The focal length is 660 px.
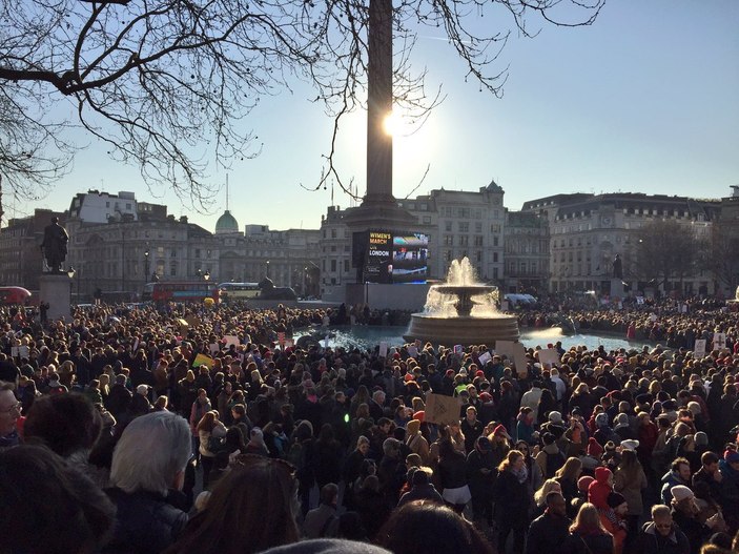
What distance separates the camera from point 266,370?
609 inches

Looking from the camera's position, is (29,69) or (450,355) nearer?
(29,69)

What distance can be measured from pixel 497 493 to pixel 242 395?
5.08 m

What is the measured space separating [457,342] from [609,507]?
20101 mm

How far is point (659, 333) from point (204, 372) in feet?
82.7

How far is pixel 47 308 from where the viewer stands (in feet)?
106

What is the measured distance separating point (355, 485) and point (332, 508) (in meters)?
0.63

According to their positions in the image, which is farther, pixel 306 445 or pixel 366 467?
pixel 306 445

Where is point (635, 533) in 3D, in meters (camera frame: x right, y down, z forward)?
(3.30, 3.19, 8.20)

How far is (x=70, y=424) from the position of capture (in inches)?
150

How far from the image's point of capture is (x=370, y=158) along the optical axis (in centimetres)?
4578

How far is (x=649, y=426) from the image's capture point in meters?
10.2

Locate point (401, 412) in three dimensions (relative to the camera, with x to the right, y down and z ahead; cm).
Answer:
(51, 221, 1077)

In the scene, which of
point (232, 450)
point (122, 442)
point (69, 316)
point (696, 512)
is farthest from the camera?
point (69, 316)

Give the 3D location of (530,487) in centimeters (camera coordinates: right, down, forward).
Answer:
(199, 261, 818)

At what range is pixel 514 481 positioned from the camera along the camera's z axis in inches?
304

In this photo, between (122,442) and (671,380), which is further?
(671,380)

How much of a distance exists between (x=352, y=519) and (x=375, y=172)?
137 feet

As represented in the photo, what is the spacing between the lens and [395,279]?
164ft

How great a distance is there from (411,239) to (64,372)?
39.5 meters

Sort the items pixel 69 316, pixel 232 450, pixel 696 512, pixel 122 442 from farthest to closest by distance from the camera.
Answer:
pixel 69 316 → pixel 232 450 → pixel 696 512 → pixel 122 442

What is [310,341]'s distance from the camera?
26.1 m

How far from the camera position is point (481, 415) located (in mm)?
11570
